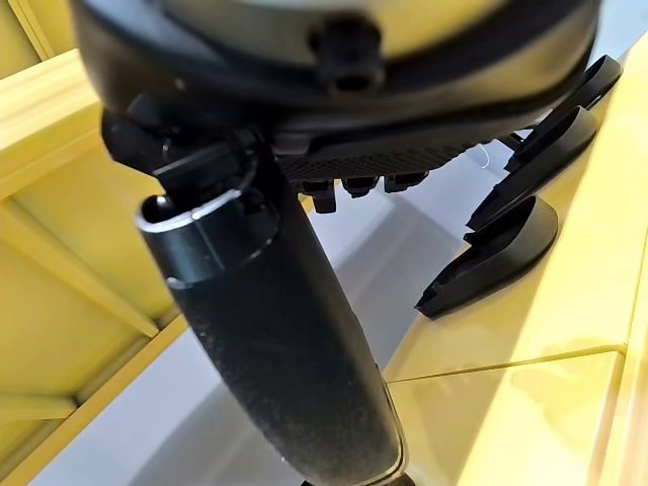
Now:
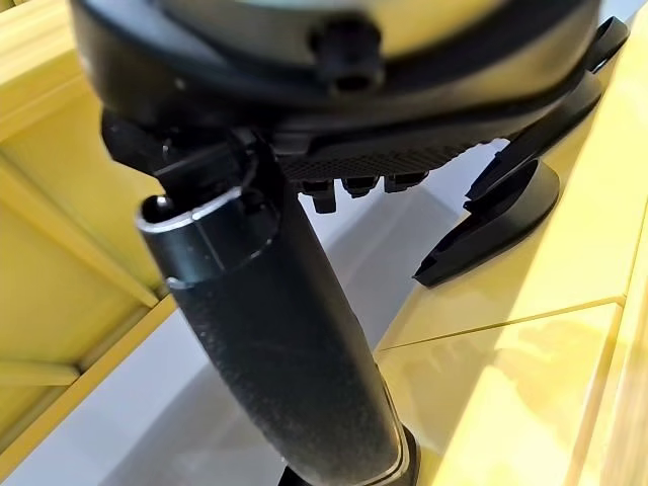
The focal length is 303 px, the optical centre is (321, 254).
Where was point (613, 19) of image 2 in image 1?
[605, 58]
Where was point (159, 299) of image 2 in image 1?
[160, 329]
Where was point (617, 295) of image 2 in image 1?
[617, 343]
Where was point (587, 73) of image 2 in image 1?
[581, 109]
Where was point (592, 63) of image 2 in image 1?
[586, 100]
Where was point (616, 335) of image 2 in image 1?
[617, 386]
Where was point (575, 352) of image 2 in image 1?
[577, 402]
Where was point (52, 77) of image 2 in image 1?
[63, 131]
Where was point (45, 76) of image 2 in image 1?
[57, 131]
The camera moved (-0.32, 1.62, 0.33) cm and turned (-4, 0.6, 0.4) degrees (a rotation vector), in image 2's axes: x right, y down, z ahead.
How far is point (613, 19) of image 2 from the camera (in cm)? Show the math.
Same point in image 1: (605, 58)
Lens distortion: too large to triangulate
Depth by eye: about 57.1 cm
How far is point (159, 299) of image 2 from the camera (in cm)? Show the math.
Same point in image 1: (160, 329)
Lens distortion: small
Corrected for the turn = (160, 329) rotated by (4, -0.6, -0.4) degrees = (159, 308)
Shift in y = 308 - 299 = 9 px, too small to triangulate
Depth by eye: about 49.4 cm
